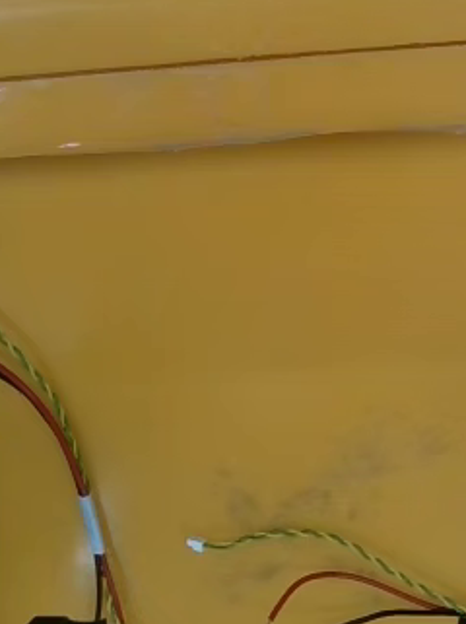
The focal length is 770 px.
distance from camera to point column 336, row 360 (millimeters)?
237 millimeters
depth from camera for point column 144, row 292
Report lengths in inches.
9.2 inches
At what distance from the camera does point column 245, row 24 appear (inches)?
5.6 inches
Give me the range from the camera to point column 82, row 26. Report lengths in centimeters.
14.6 centimeters
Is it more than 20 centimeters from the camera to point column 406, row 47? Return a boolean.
False
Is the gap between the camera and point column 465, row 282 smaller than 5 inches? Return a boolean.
False
